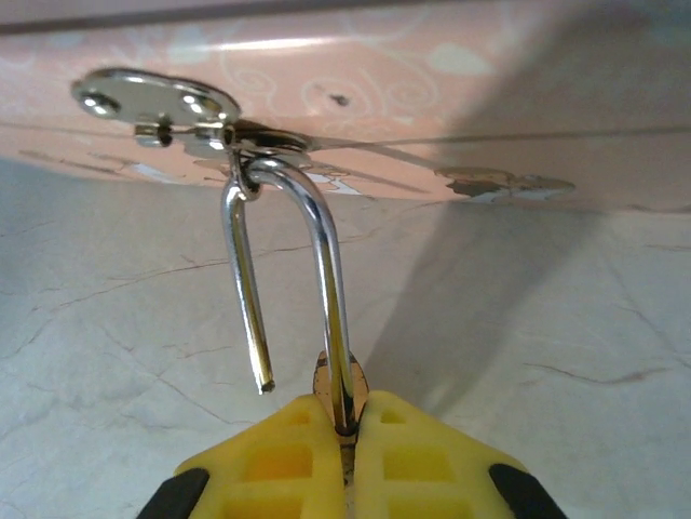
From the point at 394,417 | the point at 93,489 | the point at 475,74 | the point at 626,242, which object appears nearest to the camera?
the point at 475,74

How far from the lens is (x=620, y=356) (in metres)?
0.10

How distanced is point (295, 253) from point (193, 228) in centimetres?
3.8

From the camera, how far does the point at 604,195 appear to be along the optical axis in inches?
3.34

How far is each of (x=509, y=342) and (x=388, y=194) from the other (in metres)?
0.05

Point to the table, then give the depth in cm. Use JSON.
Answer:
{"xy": [540, 325], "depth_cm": 10.6}

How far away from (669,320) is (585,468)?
0.04 metres

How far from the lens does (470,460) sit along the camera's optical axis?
6.5cm

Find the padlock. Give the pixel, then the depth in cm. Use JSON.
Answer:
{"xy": [326, 281], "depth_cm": 7.6}

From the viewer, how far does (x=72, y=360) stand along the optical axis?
15.5 centimetres

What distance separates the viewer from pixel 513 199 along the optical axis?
0.327 ft

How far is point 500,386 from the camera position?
0.353 feet

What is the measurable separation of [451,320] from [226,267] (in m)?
0.07

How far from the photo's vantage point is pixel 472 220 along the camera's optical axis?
4.42 inches

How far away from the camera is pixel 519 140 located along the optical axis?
60 mm

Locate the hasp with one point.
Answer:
(157, 103)

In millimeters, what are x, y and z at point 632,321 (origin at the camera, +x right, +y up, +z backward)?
(69, -14, -99)

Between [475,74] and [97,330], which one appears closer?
[475,74]

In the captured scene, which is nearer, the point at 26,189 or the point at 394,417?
the point at 394,417

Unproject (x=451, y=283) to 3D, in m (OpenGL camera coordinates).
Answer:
(0.030, -0.006, -0.113)
